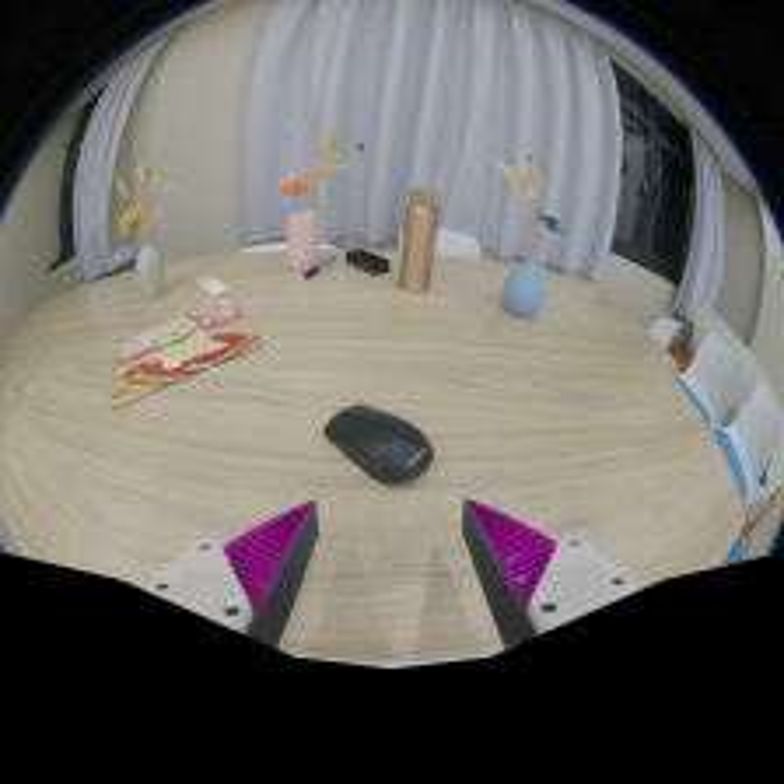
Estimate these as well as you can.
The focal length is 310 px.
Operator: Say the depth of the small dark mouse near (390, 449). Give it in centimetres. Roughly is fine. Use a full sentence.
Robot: The camera sees the small dark mouse near (390, 449) at a depth of 26 centimetres.
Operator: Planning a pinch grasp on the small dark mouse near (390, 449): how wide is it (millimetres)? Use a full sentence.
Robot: From the image, the width of the small dark mouse near (390, 449) is estimated at 51 millimetres.
